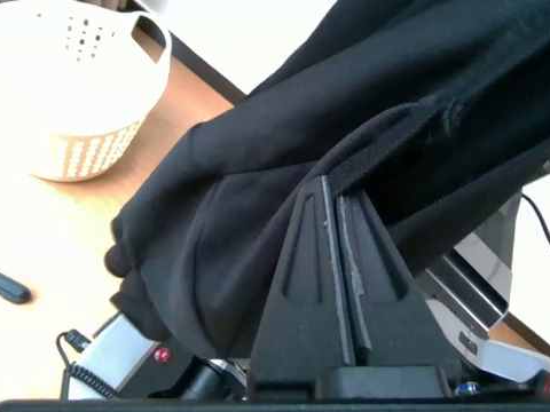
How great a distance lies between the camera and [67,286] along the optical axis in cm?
103.3

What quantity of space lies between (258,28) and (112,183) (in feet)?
2.442

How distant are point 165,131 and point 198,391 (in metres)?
0.915

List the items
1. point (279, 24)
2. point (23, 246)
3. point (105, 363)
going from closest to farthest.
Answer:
point (105, 363)
point (23, 246)
point (279, 24)

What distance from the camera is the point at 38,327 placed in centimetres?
96.6

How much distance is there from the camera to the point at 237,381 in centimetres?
87.3

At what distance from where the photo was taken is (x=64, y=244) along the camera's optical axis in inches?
42.22

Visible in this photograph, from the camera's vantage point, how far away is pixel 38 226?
105.7 cm

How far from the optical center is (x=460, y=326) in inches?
15.06

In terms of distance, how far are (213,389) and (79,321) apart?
425 mm

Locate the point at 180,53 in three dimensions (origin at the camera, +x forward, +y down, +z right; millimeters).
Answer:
(1581, -640, -392)

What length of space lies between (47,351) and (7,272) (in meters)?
0.225

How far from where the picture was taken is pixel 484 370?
368 millimetres

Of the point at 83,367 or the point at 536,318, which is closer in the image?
the point at 83,367

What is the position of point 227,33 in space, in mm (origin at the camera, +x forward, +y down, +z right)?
(1416, -653, -177)

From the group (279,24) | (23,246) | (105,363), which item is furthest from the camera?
(279,24)

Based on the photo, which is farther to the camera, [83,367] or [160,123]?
[160,123]

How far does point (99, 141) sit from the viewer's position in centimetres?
93.3

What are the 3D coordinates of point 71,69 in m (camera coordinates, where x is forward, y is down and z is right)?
(1.139, -0.406, -0.600)

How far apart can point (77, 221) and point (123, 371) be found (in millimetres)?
514

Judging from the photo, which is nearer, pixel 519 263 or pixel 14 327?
pixel 14 327

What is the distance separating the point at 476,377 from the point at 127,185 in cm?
112.7

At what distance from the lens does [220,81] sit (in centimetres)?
157.9
